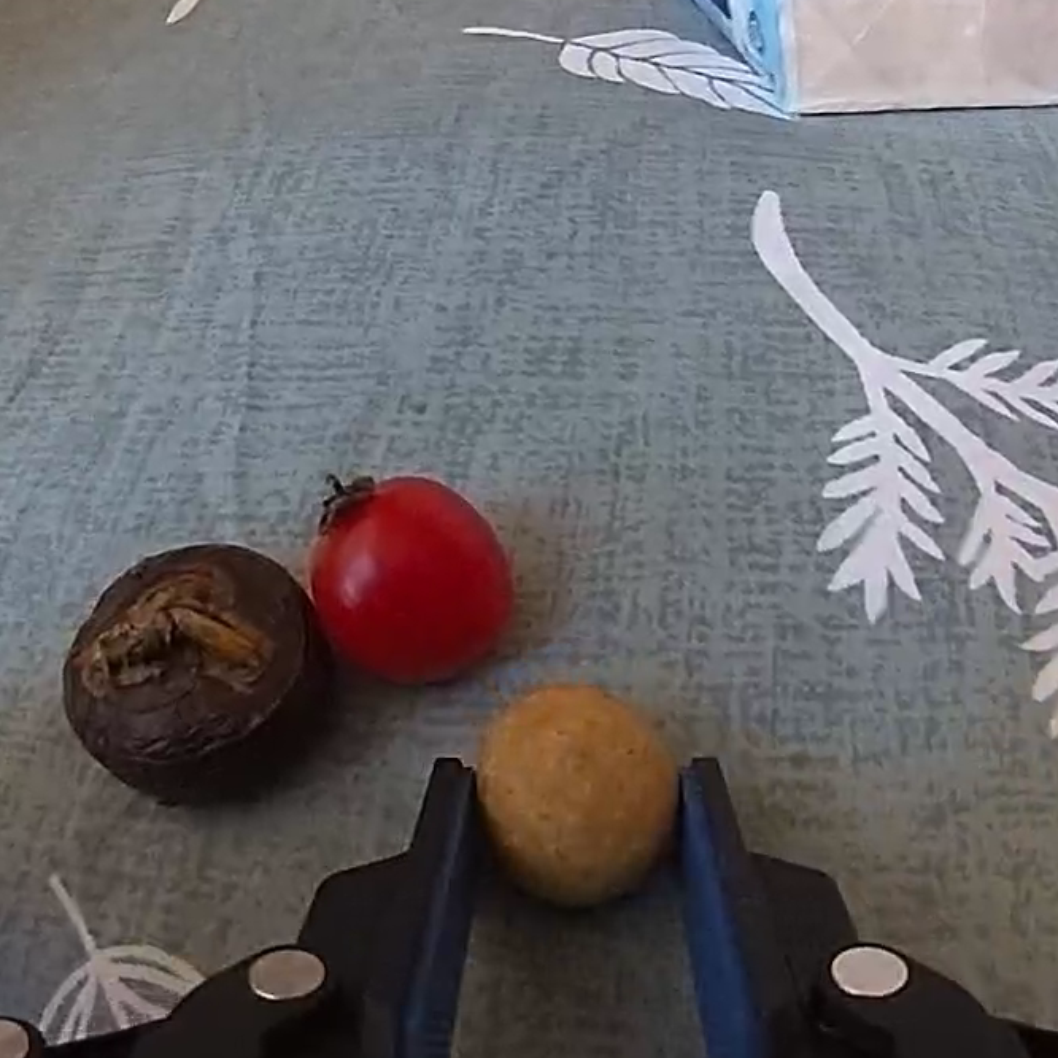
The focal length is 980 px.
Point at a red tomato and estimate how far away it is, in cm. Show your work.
Position in the image: (410, 579)
Edge pixels: (411, 475), (411, 685)
Apparent size = 685 - 475 = 210 px
True size ≈ 3.0 cm
Depth = focal length × true size / apparent size = 980 × 3.0 / 210 = 14.0 cm
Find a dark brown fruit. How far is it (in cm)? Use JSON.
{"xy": [196, 669], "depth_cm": 12.4}
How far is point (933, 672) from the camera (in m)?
0.139
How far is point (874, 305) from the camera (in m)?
0.187
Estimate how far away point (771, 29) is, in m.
0.218
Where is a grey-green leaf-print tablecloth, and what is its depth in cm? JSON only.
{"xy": [418, 221], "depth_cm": 21.3}
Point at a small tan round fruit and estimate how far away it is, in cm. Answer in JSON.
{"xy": [579, 795], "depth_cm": 11.2}
